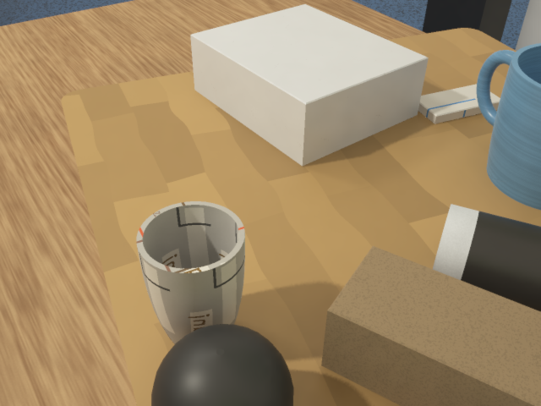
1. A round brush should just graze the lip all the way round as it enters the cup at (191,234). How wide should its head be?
1.7 inches
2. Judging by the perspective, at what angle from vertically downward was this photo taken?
52°
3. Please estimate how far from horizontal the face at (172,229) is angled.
89°
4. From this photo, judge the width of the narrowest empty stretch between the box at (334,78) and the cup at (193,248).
5.6 inches
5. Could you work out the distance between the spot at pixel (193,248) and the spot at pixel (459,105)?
11.6 inches
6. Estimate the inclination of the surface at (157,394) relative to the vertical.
25°
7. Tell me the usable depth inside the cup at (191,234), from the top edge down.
2.6 inches
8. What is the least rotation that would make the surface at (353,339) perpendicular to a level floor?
0°
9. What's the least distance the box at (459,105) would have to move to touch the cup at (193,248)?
10.1 inches
